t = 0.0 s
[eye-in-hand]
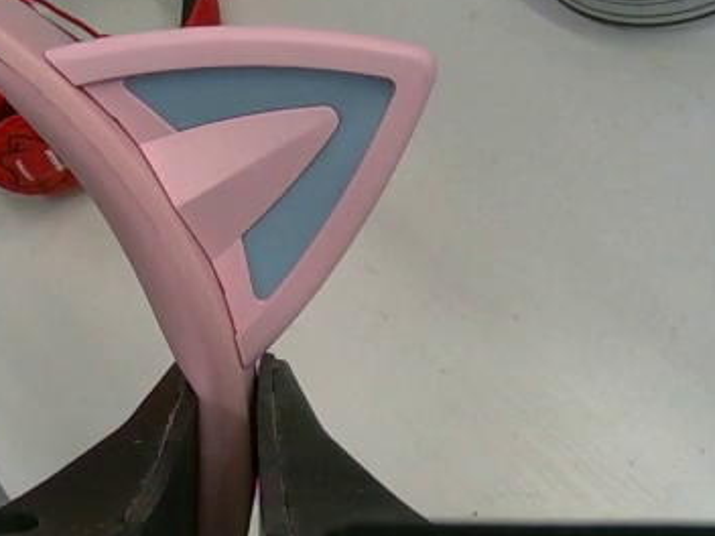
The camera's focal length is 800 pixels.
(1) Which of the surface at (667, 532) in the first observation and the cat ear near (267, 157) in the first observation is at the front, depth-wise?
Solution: the surface at (667, 532) in the first observation
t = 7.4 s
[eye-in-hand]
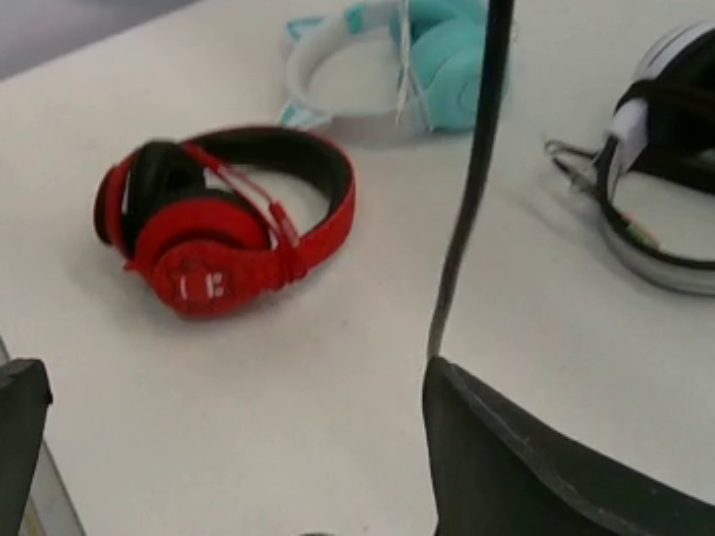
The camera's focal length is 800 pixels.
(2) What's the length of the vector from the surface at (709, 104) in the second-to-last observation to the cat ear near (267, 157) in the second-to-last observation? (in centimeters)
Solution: ~35 cm
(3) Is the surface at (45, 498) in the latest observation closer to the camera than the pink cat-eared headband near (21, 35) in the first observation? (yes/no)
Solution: no
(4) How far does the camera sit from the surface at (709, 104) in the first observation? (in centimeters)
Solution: ~40 cm
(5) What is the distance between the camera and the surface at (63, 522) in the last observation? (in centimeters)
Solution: ~44 cm
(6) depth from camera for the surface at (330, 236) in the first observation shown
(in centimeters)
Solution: ~12 cm
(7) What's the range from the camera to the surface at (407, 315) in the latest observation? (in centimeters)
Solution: ~53 cm
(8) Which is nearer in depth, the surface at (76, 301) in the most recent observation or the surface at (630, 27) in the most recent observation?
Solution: the surface at (76, 301) in the most recent observation
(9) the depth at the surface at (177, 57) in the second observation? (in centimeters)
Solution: ~76 cm
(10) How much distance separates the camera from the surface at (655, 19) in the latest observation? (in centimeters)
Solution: ~75 cm
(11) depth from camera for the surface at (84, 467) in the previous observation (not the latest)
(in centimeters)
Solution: ~9 cm
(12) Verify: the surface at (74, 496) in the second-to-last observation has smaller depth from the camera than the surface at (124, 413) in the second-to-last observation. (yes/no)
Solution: yes
